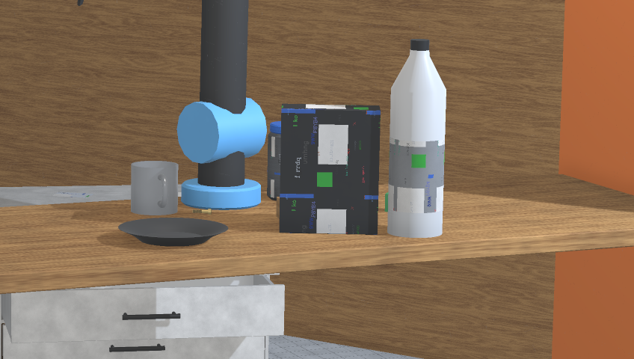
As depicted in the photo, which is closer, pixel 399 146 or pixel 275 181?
pixel 399 146

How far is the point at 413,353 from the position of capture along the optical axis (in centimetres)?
673.6

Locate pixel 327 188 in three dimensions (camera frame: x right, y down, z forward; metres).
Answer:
(0.017, 0.014, 3.763)

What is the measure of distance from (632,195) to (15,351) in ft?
5.79

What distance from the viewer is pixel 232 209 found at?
397.1 centimetres

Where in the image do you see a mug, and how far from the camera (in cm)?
[154, 188], 390.0 cm

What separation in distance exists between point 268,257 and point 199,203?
403 millimetres

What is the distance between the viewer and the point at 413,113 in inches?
146.68

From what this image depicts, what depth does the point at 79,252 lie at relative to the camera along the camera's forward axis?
3586 millimetres

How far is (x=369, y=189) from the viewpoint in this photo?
3.76 m

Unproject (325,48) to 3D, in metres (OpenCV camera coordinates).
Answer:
(0.025, -0.373, 6.769)

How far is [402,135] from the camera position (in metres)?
3.74

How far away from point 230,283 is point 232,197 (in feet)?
5.32

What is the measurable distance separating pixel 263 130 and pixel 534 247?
0.52 meters

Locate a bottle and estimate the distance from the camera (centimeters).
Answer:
[416,147], 373.4 centimeters

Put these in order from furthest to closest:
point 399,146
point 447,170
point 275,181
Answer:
1. point 447,170
2. point 275,181
3. point 399,146

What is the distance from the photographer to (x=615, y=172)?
167.21 inches

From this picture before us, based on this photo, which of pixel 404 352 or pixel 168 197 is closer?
pixel 168 197

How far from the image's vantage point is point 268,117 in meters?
6.91
